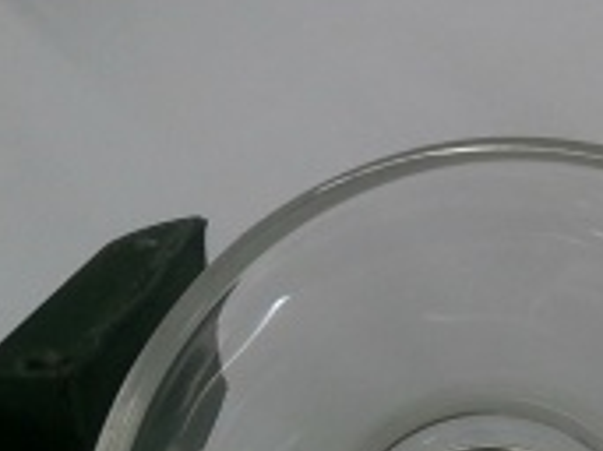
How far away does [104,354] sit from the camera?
7.5 cm

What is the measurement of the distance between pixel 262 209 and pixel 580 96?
0.304ft

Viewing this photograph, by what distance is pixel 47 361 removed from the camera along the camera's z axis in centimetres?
7.2

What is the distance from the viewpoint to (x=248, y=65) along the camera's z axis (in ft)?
0.733

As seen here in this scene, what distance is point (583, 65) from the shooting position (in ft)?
0.691

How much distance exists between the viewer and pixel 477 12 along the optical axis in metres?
0.227

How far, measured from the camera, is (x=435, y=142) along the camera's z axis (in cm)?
20.0

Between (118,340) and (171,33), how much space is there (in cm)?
17.2

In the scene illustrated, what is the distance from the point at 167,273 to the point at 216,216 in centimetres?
11.0

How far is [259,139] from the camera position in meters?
0.208

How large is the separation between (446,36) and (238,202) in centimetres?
8.0

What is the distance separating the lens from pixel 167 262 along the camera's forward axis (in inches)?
3.41

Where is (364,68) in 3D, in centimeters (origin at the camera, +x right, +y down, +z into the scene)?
(1.9, -4.5, 21.9)

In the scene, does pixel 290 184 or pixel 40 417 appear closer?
pixel 40 417

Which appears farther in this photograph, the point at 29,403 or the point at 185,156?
the point at 185,156

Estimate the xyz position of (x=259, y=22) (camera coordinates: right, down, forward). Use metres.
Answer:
(-0.012, -0.061, 0.233)

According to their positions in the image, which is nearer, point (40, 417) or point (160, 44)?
point (40, 417)

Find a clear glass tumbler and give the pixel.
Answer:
(555, 410)
